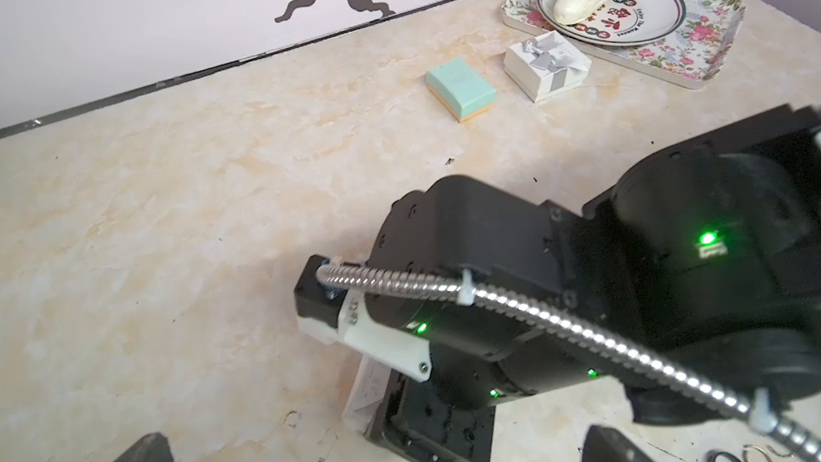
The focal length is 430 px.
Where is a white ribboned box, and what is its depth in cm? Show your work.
Pixel: (547, 66)
Opposite edges: (537, 36), (557, 94)
Apparent size = √((557 − 537)² + (94 − 36)²) = 61 px
Physical size ≈ 7.5 cm
Distance = focal length × physical size / apparent size = 430 × 7.5 / 61 = 52.9 cm
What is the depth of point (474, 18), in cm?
64.9
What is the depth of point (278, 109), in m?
0.57
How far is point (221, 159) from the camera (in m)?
0.53
